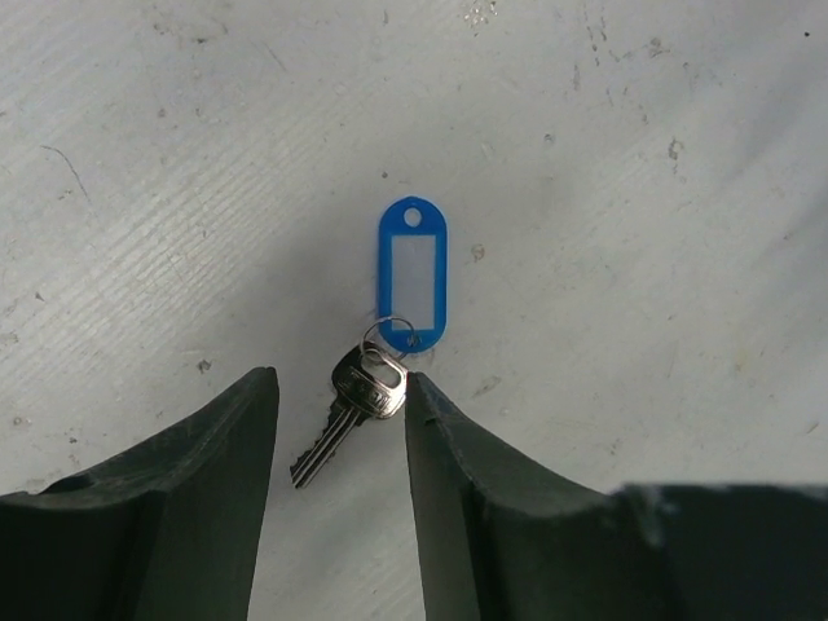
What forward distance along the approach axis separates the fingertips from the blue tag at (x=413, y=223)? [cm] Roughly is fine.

5

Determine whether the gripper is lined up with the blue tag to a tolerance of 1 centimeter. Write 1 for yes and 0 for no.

0

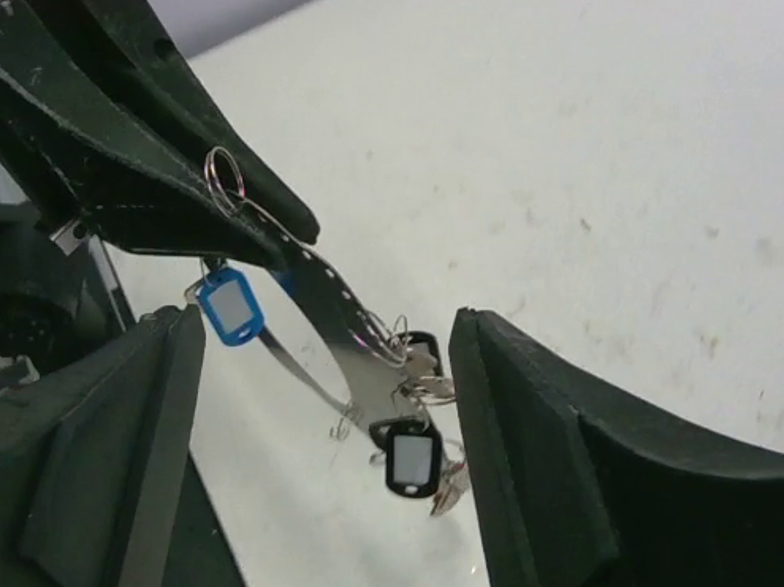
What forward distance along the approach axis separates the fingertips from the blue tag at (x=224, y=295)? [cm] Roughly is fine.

8

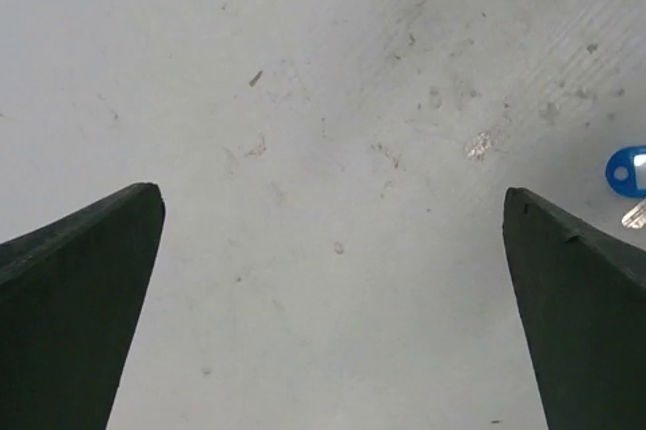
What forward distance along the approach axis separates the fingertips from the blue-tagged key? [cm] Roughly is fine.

6

